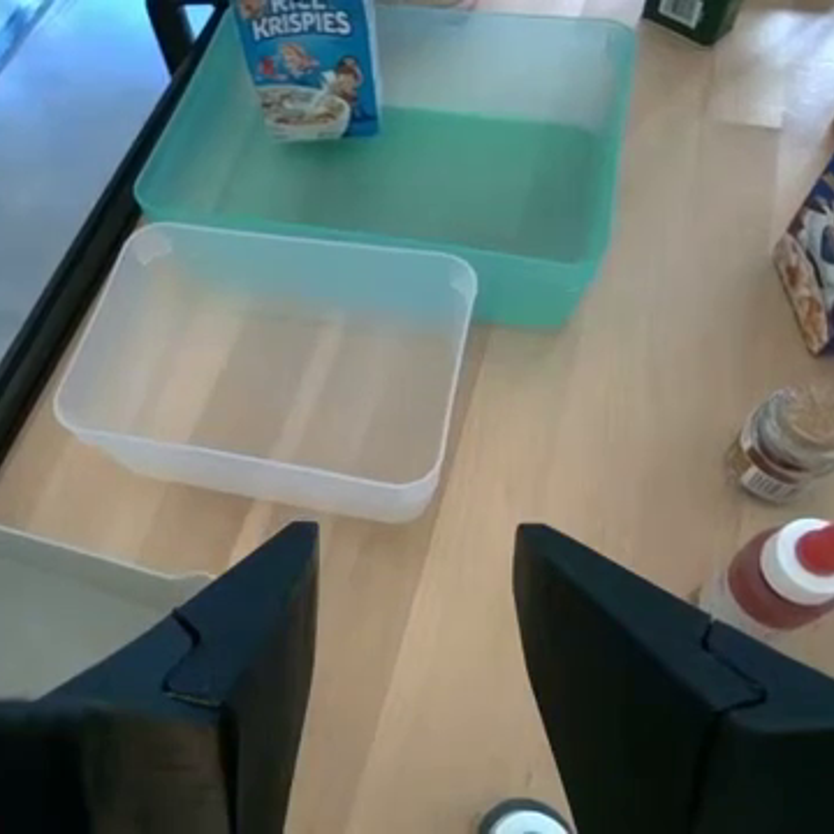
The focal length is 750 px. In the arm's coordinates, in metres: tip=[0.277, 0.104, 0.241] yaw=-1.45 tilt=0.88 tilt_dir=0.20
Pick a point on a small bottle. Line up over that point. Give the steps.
Small bottle: pixel (788, 578)
Spot straight below the gripper: (425, 759)
Gap right in the image ≈ 0.128 m
Gap up in the image ≈ 0.046 m
Image right, in the arm's axes = (cos(yaw), sin(yaw)) = (cos(-1.45), sin(-1.45)) = (0.121, -0.993)
Image up, in the arm's axes = (-sin(yaw), cos(yaw)) = (0.993, 0.121)
Move = gap right * image right + gap up * image up = 0.128 * (0.121, -0.993) + 0.046 * (0.993, 0.121) = (0.061, -0.122) m
Target = tip + move = (0.277, 0.104) + (0.061, -0.122) = (0.338, -0.018) m
Distance to move = sqrt(0.061^2 + (-0.122)^2) = 0.136 m
Lined up before moving (within 0.02 m)? 0.136 >= 0.02, so no
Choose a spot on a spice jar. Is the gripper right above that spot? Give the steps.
Spice jar: pixel (793, 443)
Spot straight below the gripper: (425, 759)
Gap right in the image ≈ 0.165 m
Gap up in the image ≈ 0.117 m
Image right, in the arm's axes = (cos(yaw), sin(yaw)) = (cos(-1.45), sin(-1.45)) = (0.121, -0.993)
Image up, in the arm's axes = (-sin(yaw), cos(yaw)) = (0.993, 0.121)
Move = gap right * image right + gap up * image up = 0.165 * (0.121, -0.993) + 0.117 * (0.993, 0.121) = (0.136, -0.150) m
Target = tip + move = (0.277, 0.104) + (0.136, -0.150) = (0.413, -0.046) m
Distance to move = sqrt(0.136^2 + (-0.150)^2) = 0.202 m
Lined up (within 0.02 m)? 0.202 >= 0.02, so no
